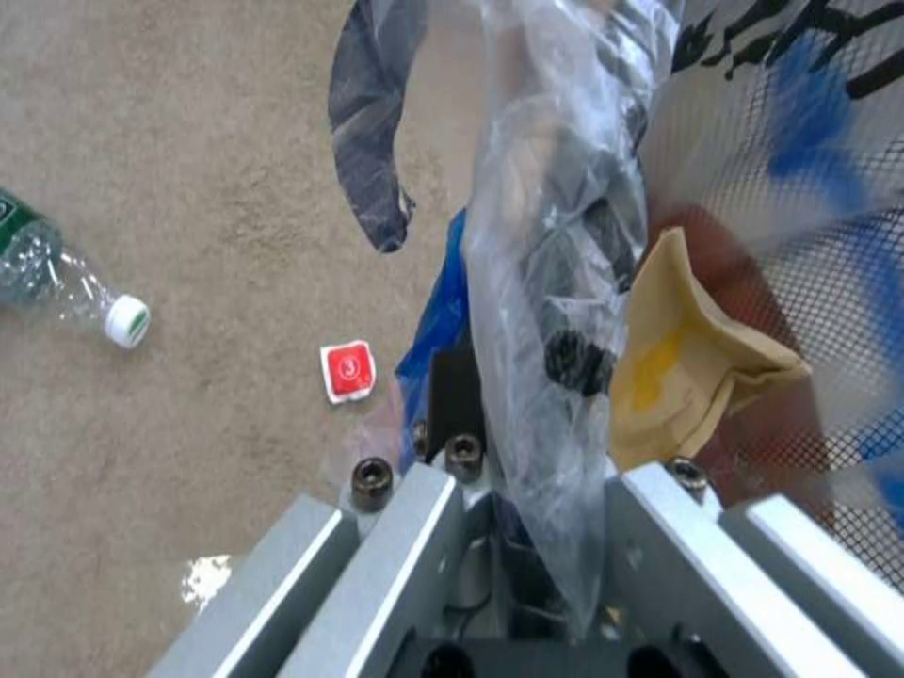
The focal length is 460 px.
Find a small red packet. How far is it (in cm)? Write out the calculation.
Location: (347, 363)
Endpoints: (323, 376), (375, 367)
Size in the image = sqrt((375 - 323)^2 + (376 - 367)^2) = 53 px
Actual size: about 4.9 cm
Distance = focal length * actual size / size in the image = 460 * 4.9 / 53 = 42.5 cm
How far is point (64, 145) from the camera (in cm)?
45.2
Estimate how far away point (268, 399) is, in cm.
42.0
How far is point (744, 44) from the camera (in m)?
0.15
